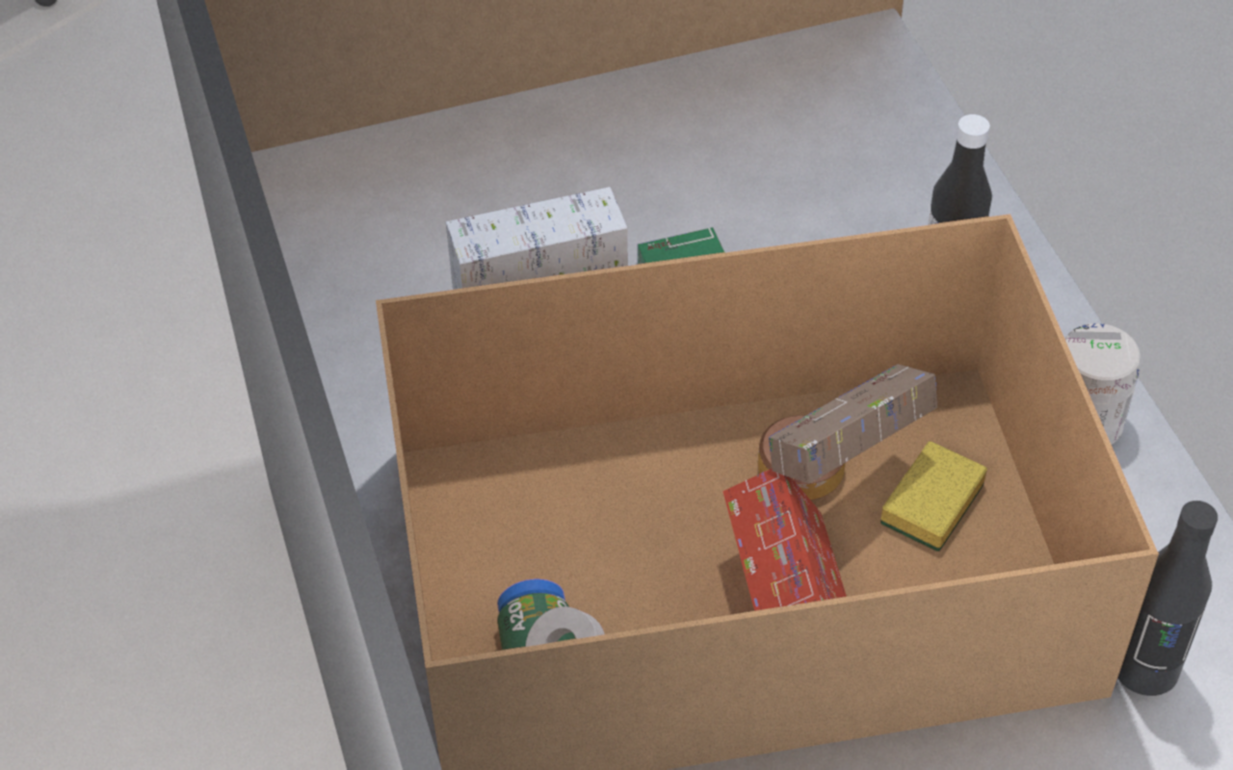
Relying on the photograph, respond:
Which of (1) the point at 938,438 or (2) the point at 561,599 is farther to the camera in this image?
(1) the point at 938,438

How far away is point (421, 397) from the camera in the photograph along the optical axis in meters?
1.932

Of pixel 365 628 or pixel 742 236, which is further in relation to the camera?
pixel 742 236

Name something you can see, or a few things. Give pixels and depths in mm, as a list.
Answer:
- sponge (933, 496): 1912 mm

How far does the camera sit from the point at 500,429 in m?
1.989

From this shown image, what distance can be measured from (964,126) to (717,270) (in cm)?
29.7

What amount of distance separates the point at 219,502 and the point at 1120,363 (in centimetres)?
132.2

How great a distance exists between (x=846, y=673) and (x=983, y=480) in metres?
0.338

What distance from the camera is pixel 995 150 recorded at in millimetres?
3170

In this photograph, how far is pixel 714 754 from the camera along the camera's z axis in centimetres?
175.2

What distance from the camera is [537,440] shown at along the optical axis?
1.997 m

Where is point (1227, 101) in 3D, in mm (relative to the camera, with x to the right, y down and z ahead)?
(987, -458, 3239)

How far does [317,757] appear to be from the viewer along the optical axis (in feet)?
8.117

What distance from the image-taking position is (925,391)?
187.9 cm

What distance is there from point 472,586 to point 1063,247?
1.459m

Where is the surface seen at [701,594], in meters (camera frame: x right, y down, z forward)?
(0.080, 0.196, 1.874)

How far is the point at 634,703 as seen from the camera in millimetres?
1664
